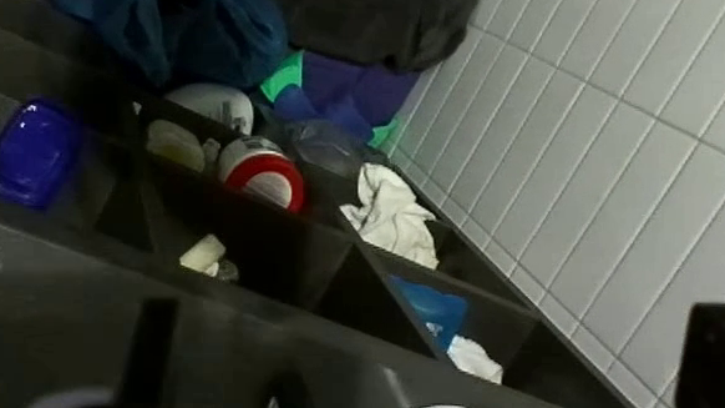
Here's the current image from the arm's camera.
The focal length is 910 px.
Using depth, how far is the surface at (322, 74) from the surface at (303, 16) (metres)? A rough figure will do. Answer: Approx. 0.13 metres.
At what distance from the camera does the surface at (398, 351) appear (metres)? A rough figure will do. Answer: Approx. 0.71 metres.
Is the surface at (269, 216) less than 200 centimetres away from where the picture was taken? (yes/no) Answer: Yes.
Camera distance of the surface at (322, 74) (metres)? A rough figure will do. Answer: Approx. 1.59 metres.
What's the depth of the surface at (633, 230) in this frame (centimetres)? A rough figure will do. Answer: Approx. 105 centimetres.
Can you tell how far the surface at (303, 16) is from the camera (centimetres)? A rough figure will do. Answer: Approx. 150 centimetres.
